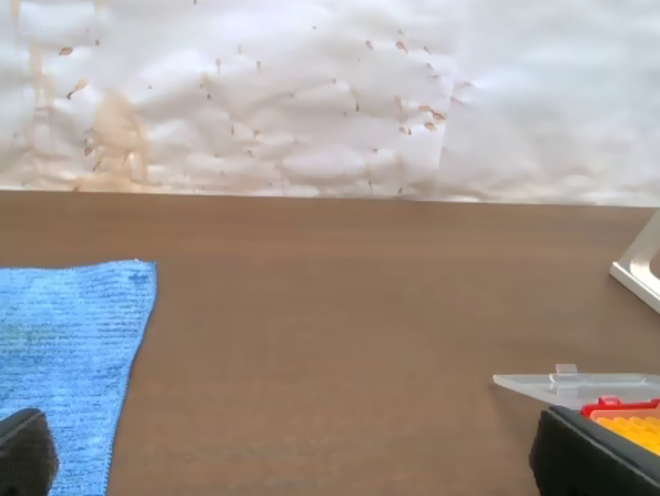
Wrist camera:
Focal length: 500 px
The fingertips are 0.17 m off the table.
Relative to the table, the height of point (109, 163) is 0.04 m.
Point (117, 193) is 0.00 m above the table.
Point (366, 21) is 0.21 m above the table.
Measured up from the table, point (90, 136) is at 0.07 m.
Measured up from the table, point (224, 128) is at 0.08 m.
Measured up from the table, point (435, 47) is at 0.18 m.
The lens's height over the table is 0.25 m.
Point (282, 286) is 0.00 m above the table.
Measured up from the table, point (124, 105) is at 0.10 m.
